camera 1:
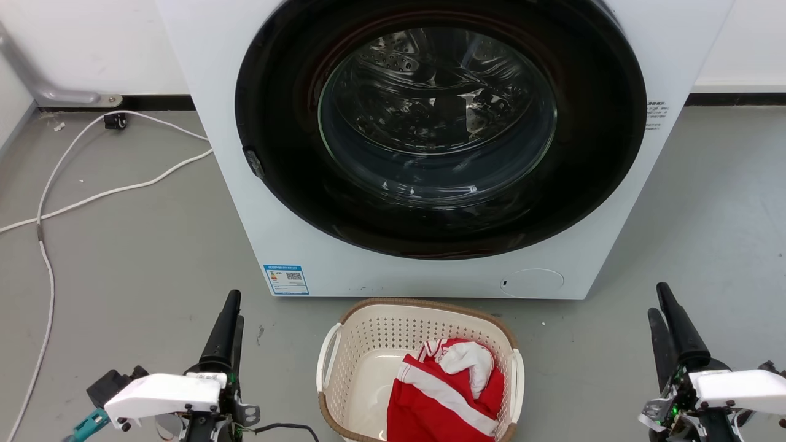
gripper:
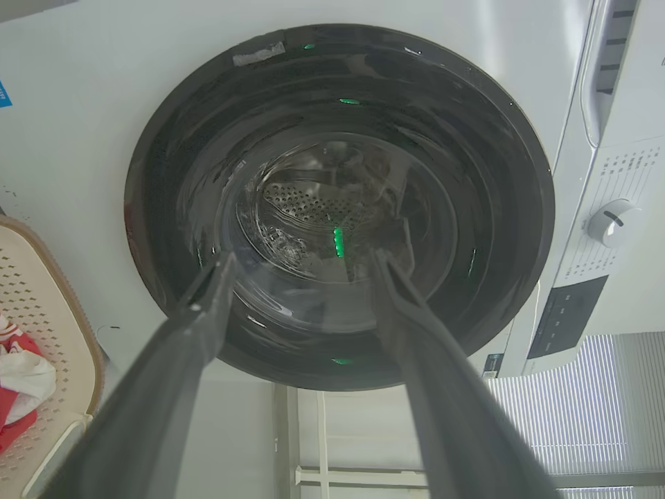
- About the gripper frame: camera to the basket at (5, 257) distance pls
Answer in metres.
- 0.381 meters
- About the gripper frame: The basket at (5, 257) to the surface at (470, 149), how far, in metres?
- 0.554 meters
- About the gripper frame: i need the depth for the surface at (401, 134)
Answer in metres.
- 0.351 meters
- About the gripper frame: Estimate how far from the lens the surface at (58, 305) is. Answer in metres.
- 0.422 meters
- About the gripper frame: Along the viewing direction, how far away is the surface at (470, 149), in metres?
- 0.348 meters
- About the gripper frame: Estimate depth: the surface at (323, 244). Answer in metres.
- 0.511 meters
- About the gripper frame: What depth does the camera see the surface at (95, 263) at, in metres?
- 0.497 meters
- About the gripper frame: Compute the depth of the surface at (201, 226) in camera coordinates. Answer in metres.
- 0.421 meters
